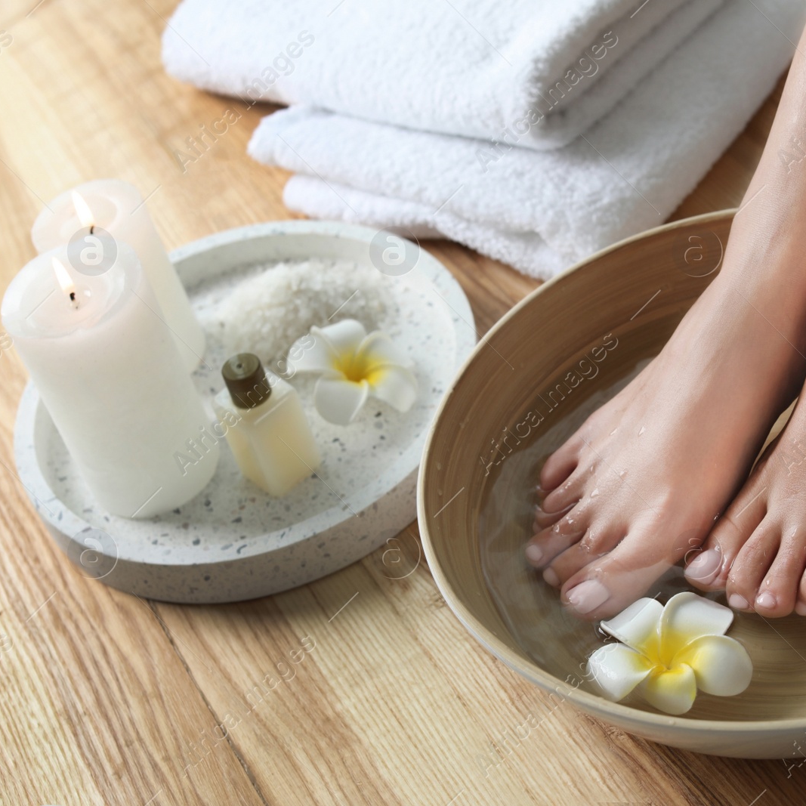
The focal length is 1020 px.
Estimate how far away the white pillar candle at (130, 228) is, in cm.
88.6
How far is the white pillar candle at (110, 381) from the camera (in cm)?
74.7
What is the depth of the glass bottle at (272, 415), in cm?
79.5
